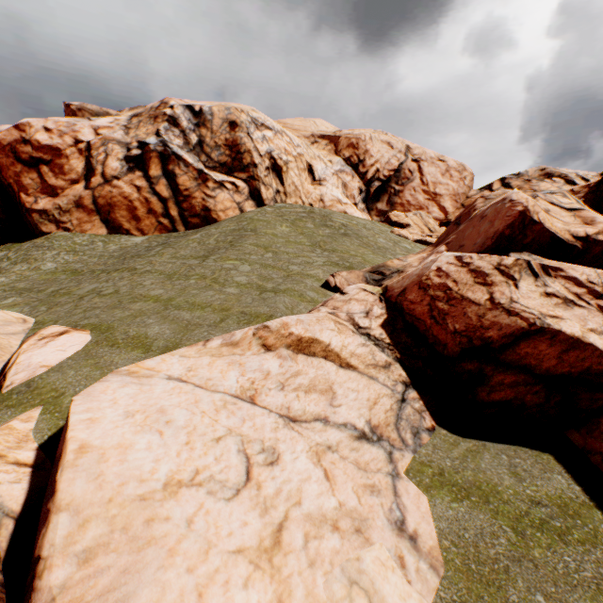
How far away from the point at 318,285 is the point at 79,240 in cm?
2445

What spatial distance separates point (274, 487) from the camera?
227 inches

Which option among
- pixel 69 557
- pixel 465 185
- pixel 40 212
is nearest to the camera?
pixel 69 557

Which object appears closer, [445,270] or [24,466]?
[24,466]

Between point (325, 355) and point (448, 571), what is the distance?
5.22 metres

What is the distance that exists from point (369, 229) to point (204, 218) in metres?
17.0

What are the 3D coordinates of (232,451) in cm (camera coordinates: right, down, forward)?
(-139, 303, 607)

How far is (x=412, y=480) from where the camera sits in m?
6.85

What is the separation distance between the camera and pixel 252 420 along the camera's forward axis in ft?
22.7

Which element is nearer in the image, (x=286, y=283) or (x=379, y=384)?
(x=379, y=384)

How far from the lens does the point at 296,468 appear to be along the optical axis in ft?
20.5

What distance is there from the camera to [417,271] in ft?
36.2

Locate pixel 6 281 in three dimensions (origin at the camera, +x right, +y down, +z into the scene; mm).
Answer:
(-20420, -1400, 20844)

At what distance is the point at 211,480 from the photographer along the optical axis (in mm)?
5430

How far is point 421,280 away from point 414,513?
262 inches

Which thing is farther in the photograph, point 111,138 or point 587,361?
point 111,138

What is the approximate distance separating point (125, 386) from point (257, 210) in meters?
27.2

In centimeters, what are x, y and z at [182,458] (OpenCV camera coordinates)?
(-221, 290, 558)

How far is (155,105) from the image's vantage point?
3306 cm

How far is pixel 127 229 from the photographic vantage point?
30062mm

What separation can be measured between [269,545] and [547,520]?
5374mm

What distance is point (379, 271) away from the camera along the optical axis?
53.7 ft

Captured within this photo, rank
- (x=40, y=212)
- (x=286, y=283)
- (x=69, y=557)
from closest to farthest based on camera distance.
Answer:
(x=69, y=557) → (x=286, y=283) → (x=40, y=212)
